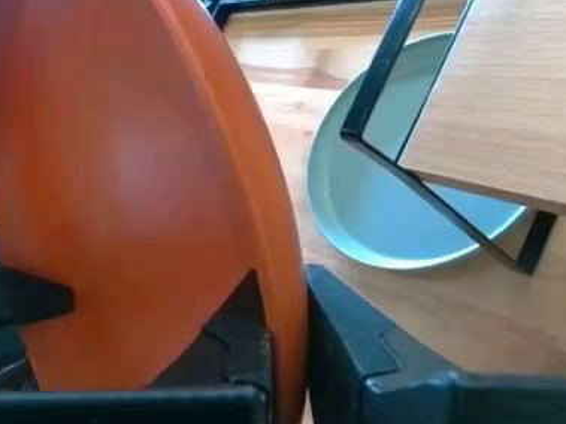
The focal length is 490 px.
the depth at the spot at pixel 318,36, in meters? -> Roughly 0.503 m from the viewpoint.
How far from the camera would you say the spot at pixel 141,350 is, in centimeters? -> 16.7 cm.
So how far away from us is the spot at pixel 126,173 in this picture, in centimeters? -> About 15.1 cm.
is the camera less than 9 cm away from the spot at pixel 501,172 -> No.
